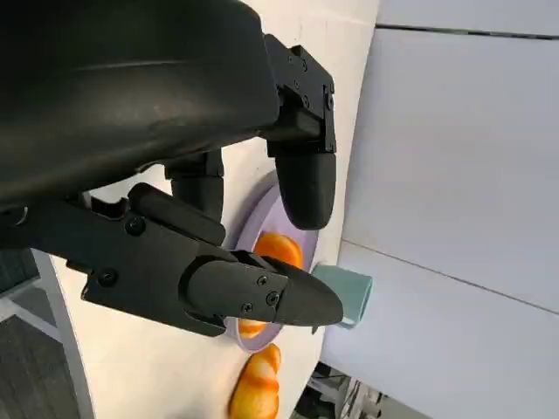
Operator: Which is more close to camera, the surface at <281, 209> or the surface at <454, 130>?
Robot: the surface at <281, 209>
Operator: checking depth order, the surface at <507, 57> or the surface at <376, 44> nearer the camera?
Robot: the surface at <507, 57>
Operator: Taking depth into account, what's the distance between the surface at <507, 57> and the surface at <518, 186>? Measure in inches.
Robot: 7.5 inches
